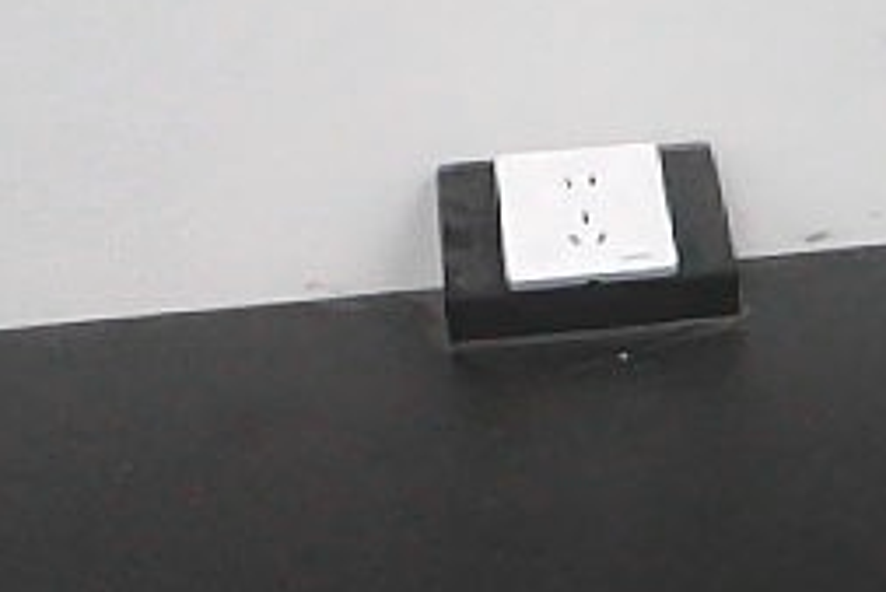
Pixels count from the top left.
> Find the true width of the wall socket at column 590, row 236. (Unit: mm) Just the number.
82
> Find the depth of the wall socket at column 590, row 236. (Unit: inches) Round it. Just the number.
33
